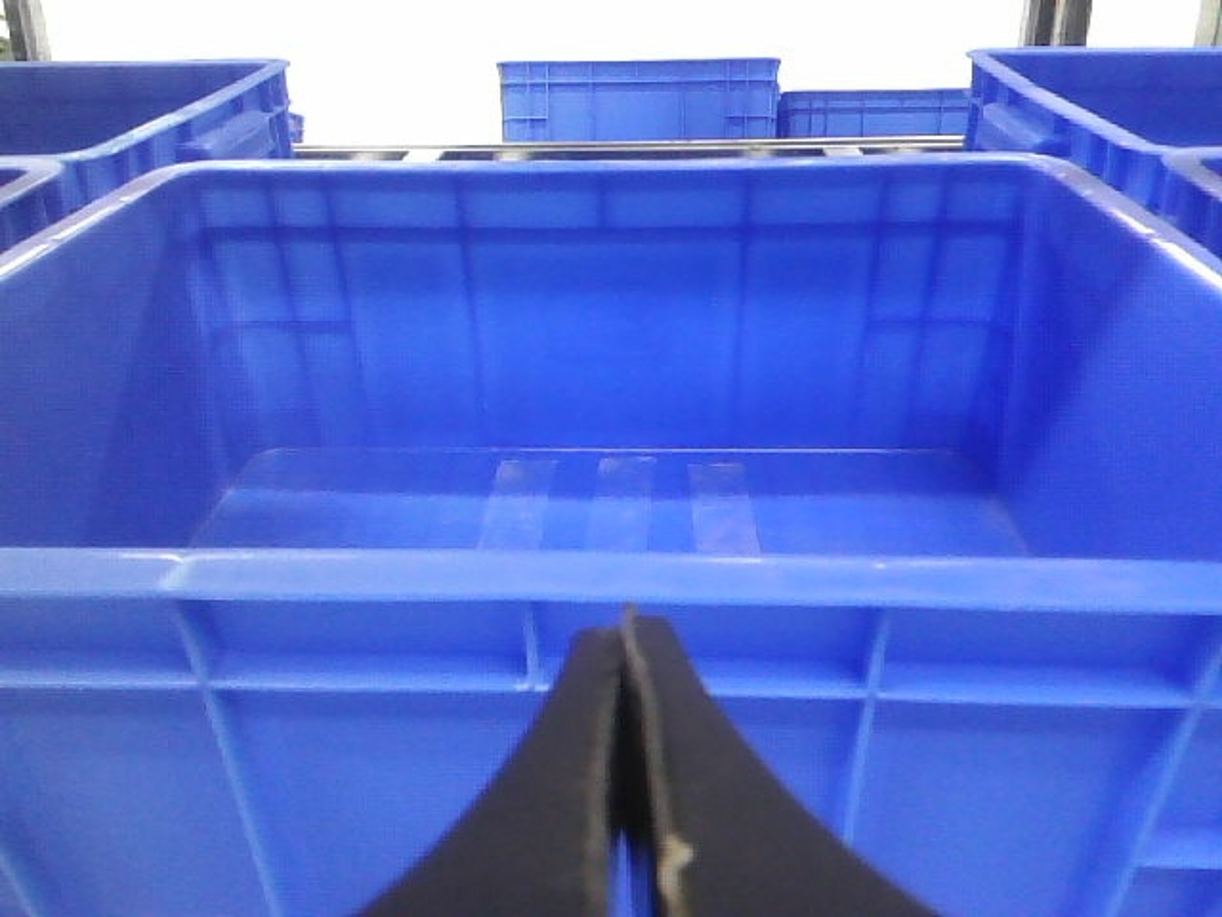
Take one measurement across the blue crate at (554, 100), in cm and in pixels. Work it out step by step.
Real span ≈ 42.0 cm
Edges: (503, 102), (776, 98)
Apparent span = sqrt((776 - 503)^2 + (102 - 98)^2) = 273 px
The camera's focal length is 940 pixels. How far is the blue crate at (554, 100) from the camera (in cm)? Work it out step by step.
Distance = focal length * real span / apparent span = 940 * 42.0 / 273 = 144.6 cm
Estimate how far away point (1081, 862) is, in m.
0.22
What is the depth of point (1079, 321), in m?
0.39
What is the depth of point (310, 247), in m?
0.47
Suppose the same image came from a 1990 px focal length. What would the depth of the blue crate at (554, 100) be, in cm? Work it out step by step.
Distance = focal length * real span / apparent span = 1990 * 42.0 / 273 = 306.2 cm
